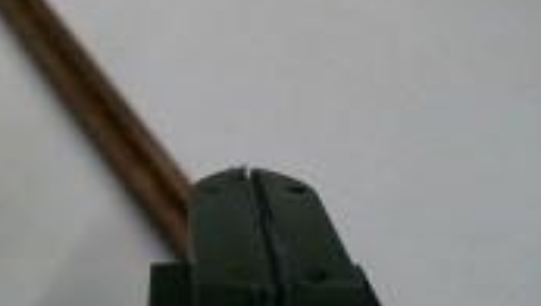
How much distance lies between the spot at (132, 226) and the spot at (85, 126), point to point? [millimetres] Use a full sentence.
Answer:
The Euclidean distance from the spot at (132, 226) to the spot at (85, 126) measures 27 mm.
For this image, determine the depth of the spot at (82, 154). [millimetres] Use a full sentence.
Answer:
The distance from the camera to the spot at (82, 154) is 154 mm.
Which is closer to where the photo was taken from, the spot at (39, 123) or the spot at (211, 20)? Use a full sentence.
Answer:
Measured from the camera, the closer of the spot at (39, 123) and the spot at (211, 20) is the spot at (39, 123).
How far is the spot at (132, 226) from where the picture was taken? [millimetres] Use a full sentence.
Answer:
Along the camera's viewing axis, the spot at (132, 226) is 148 mm out.
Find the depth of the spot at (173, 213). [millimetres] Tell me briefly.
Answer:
The spot at (173, 213) is at a depth of 150 mm.
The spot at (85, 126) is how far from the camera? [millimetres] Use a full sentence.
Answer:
The z-distance from the camera to the spot at (85, 126) is 157 mm.
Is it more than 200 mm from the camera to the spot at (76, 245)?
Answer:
Nope
